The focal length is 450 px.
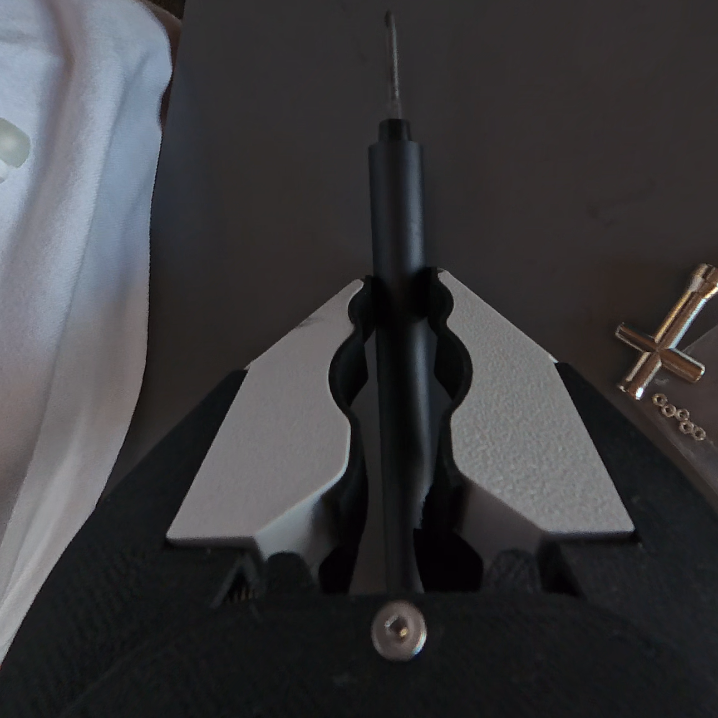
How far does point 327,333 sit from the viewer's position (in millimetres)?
107

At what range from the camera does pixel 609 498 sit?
0.220 ft

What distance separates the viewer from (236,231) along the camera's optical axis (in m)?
0.167

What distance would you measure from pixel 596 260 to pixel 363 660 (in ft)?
0.430

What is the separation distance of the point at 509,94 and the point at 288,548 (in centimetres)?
14.7

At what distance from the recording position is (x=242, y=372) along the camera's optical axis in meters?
0.098

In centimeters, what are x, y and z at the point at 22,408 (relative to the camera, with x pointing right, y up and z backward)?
(-8.9, -1.2, -13.3)

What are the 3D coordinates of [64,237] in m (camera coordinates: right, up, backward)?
(-0.084, 0.037, -0.138)

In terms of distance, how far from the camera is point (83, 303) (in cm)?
14.4

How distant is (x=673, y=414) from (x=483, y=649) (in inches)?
4.75

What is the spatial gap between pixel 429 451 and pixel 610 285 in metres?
0.079

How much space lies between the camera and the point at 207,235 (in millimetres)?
170

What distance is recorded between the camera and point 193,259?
0.172 metres

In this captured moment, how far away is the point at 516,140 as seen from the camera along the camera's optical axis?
13.8 cm

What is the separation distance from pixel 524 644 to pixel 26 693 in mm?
54

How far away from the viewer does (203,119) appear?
166mm

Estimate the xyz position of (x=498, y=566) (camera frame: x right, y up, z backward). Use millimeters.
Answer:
(19, -27, -60)
